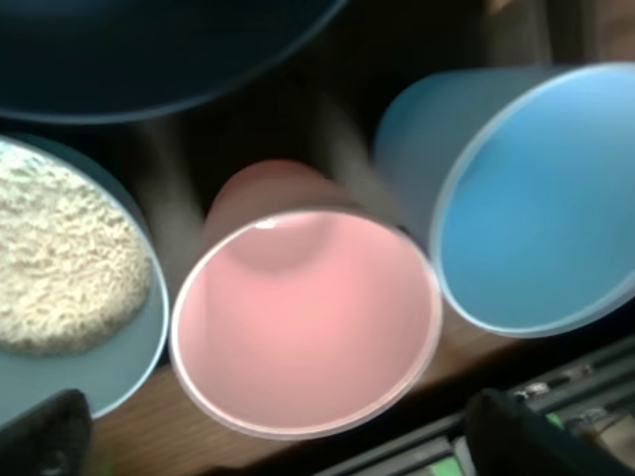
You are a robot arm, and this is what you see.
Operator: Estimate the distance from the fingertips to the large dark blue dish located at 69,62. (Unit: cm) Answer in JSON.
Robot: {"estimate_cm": 13.1}
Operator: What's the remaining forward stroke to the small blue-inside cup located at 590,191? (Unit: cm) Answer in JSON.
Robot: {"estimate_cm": 7.3}
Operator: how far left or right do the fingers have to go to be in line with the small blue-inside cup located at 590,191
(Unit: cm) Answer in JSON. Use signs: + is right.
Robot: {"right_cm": 10.3}
